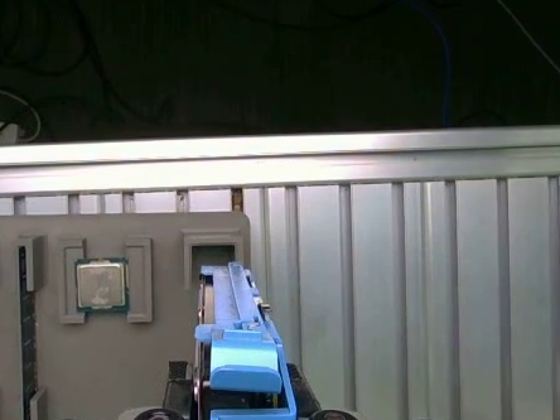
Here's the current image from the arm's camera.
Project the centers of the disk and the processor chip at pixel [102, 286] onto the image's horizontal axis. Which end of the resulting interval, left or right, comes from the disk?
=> right
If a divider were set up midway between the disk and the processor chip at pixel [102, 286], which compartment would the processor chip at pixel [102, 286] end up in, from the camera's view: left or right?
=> left
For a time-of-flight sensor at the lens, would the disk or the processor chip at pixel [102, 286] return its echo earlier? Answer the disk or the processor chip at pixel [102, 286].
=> the disk
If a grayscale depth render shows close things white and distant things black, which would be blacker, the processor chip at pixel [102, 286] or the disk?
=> the processor chip
